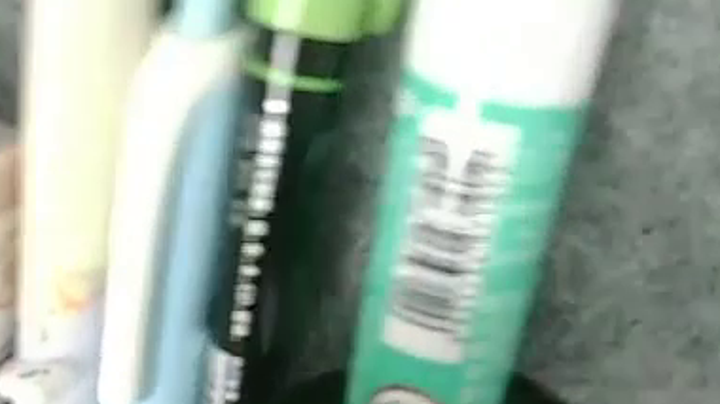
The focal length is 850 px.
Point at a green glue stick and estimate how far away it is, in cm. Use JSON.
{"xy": [468, 190], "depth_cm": 9.0}
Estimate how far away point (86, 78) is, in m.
0.096
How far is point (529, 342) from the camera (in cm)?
11.6
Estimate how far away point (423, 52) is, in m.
0.090
